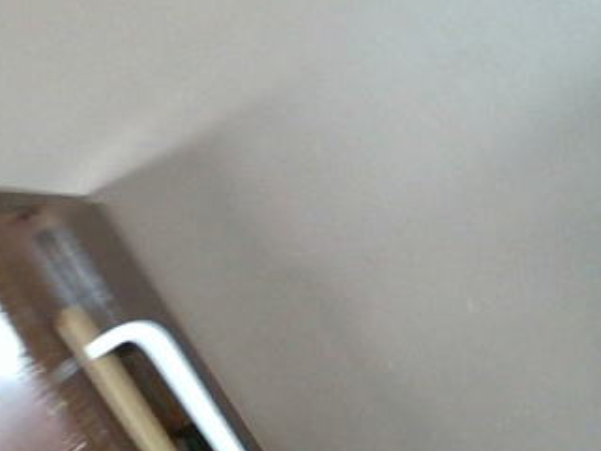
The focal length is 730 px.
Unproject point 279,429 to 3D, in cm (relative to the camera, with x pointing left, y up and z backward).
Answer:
(1.4, -13.7, -47.9)

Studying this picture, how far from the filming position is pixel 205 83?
479mm

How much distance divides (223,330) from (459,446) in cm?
17.0

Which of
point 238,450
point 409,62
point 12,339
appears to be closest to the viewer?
point 12,339

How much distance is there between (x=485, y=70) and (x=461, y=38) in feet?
0.080

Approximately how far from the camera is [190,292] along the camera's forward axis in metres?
0.480

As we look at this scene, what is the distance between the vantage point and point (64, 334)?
31.0 cm

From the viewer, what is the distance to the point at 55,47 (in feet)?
1.584

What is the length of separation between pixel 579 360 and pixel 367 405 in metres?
0.133

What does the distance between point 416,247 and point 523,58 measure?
0.425ft

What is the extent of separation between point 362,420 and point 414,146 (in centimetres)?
17.9

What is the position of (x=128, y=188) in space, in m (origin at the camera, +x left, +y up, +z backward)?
(0.116, 0.025, -0.482)

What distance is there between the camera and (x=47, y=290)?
1.036 ft

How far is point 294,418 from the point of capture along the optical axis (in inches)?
18.83

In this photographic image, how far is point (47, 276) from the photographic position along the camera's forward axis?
325 mm

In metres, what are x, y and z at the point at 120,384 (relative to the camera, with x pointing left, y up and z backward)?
(0.083, -0.073, -0.324)

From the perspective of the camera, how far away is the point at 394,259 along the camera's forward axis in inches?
18.68

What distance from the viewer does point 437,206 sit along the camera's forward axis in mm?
473

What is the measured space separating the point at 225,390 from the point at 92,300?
15.4 cm

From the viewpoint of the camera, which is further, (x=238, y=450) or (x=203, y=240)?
(x=203, y=240)

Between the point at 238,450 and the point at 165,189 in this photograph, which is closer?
the point at 238,450

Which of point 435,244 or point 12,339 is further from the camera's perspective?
point 435,244

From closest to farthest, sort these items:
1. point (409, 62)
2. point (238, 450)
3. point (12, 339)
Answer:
1. point (12, 339)
2. point (238, 450)
3. point (409, 62)
